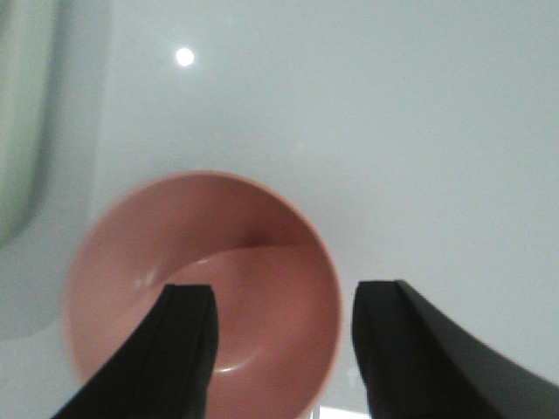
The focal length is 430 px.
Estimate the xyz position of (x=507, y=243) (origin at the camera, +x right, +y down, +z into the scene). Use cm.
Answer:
(14.4, 2.7, 27.1)

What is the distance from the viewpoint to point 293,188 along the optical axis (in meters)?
0.27

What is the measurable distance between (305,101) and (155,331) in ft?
0.72

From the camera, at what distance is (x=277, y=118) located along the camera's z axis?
28.1 cm

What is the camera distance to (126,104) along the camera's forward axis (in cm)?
28.4

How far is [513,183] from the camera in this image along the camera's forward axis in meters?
0.28

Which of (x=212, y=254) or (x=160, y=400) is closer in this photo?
(x=160, y=400)

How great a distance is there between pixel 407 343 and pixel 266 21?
0.26 meters

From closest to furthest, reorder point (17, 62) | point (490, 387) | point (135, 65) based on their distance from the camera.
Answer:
1. point (490, 387)
2. point (17, 62)
3. point (135, 65)

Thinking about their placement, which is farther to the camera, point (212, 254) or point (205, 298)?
point (212, 254)

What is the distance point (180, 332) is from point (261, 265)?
16.1cm

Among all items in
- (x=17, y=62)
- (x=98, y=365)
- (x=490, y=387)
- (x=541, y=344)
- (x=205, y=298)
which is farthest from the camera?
(x=541, y=344)

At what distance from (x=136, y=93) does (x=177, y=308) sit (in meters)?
0.22

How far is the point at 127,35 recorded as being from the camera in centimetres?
29.5

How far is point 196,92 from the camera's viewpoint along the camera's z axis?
285mm

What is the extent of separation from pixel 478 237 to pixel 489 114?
0.08m

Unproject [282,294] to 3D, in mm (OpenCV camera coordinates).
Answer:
(3, 54, 246)

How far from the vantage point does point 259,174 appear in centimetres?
27.2

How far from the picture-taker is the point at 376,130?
28.4cm

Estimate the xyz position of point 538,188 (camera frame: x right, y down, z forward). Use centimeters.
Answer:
(16.7, -0.7, 27.7)

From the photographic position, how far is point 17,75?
0.23m

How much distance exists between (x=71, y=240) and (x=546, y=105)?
31.9 cm

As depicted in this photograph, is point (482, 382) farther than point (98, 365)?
No
